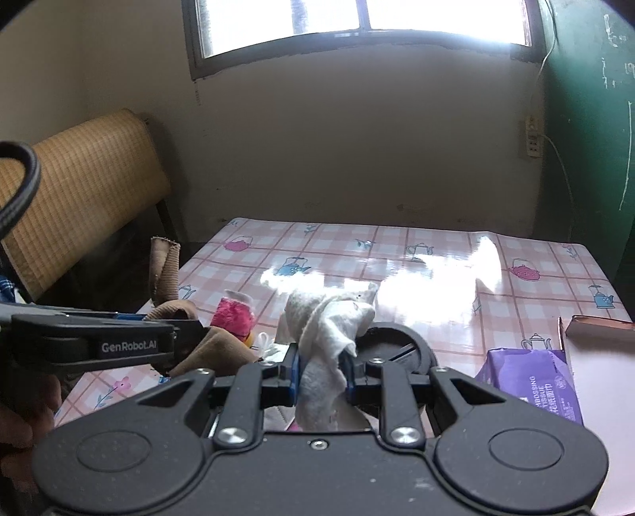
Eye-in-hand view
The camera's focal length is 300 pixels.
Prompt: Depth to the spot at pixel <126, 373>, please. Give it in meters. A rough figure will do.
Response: 0.35m.

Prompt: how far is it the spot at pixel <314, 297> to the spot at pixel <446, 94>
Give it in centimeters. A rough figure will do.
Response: 108cm.

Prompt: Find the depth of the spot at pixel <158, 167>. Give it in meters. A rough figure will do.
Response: 1.01m.

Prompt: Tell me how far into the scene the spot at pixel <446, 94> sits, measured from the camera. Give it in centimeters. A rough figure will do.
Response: 84cm.

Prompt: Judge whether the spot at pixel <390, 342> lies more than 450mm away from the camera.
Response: No.

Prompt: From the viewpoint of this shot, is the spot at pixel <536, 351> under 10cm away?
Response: No.

